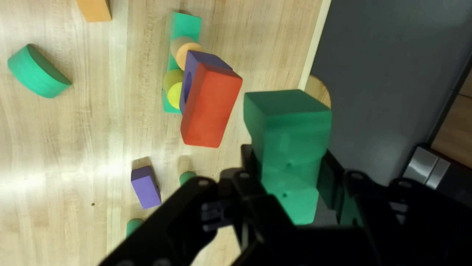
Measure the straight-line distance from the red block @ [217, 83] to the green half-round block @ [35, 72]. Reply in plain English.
The Euclidean distance from the red block @ [217, 83] to the green half-round block @ [35, 72] measures 30.9 cm.

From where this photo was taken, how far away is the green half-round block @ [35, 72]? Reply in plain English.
The distance between the lens and the green half-round block @ [35, 72] is 39.2 cm.

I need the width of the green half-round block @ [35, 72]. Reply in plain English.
In reality, the green half-round block @ [35, 72] is 5.1 cm wide.

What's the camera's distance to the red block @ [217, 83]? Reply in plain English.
The red block @ [217, 83] has a depth from the camera of 25.3 cm.

